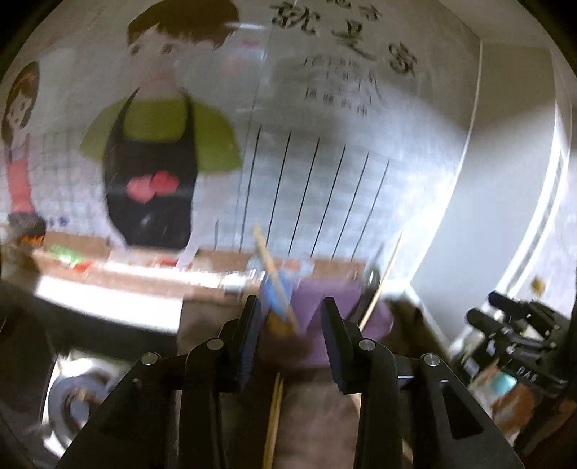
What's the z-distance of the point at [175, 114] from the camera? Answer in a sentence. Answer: I'd say 8.9 inches.
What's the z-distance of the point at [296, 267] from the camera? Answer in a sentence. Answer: I'd say 15.5 inches.
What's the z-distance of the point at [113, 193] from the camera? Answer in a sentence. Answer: I'd say 10.2 inches.
